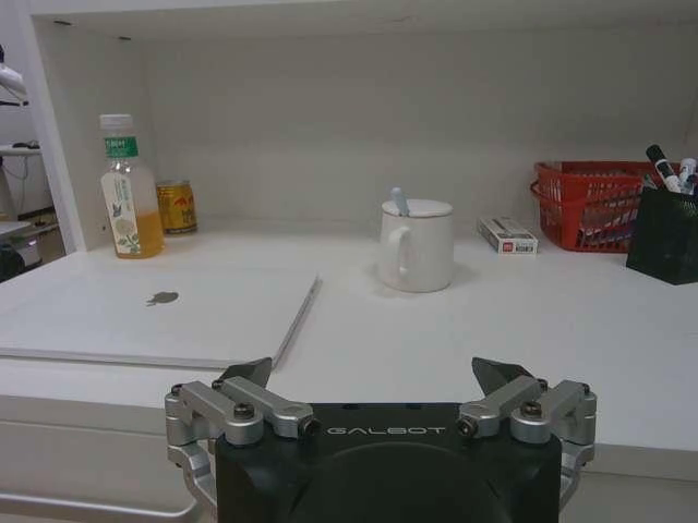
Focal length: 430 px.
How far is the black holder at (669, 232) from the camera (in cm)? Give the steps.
True size ≈ 10.4 cm
Endpoints: (660, 279), (677, 194)
Size in the image = √((677 - 660)² + (279 - 194)²) = 87 px
Distance from the camera = focal length × true size / size in the image = 430 × 10.4 / 87 = 51.4 cm
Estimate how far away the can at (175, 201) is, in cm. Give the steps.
True size ≈ 8.9 cm
Endpoints: (173, 180), (180, 233)
Size in the image = √((180 - 173)² + (233 - 180)²) = 53 px
Distance from the camera = focal length × true size / size in the image = 430 × 8.9 / 53 = 72.2 cm
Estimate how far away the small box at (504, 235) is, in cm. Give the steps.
True size ≈ 8.0 cm
Endpoints: (482, 235), (533, 235)
Size in the image = 533 - 482 = 51 px
Distance from the camera = focal length × true size / size in the image = 430 × 8.0 / 51 = 67.5 cm
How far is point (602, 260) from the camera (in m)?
0.599
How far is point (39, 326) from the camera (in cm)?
41.2
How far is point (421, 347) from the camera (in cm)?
39.1
